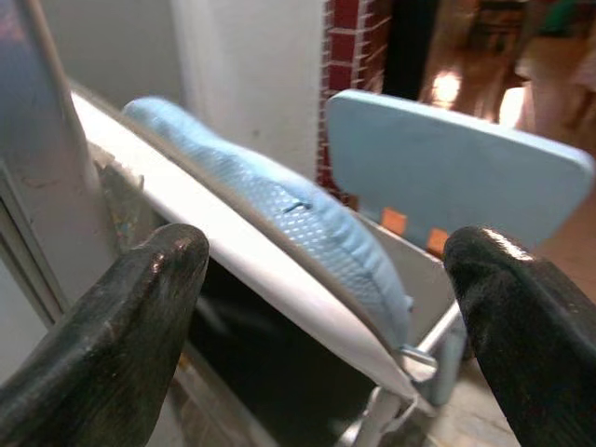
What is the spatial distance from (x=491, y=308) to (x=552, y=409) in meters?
0.02

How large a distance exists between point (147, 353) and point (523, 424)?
0.237ft

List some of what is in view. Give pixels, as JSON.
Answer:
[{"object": "blue cushion", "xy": [280, 223]}]

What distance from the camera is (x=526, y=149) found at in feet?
1.49

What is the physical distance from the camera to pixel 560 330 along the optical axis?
0.06 meters

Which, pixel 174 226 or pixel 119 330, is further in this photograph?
pixel 174 226

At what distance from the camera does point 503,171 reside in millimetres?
489

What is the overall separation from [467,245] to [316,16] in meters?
0.69

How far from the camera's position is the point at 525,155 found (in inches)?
18.09

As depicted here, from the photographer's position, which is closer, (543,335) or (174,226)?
(543,335)

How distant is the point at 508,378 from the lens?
75 millimetres

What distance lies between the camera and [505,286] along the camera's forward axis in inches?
2.96

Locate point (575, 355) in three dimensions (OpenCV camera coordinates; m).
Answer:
(0.044, 0.021, 0.058)

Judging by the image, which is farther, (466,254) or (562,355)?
(466,254)

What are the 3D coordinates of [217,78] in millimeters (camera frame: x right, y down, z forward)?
(-171, -309, 825)

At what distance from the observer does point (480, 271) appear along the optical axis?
0.08 metres

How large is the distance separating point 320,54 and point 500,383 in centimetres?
71.0

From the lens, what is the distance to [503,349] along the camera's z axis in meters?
0.08
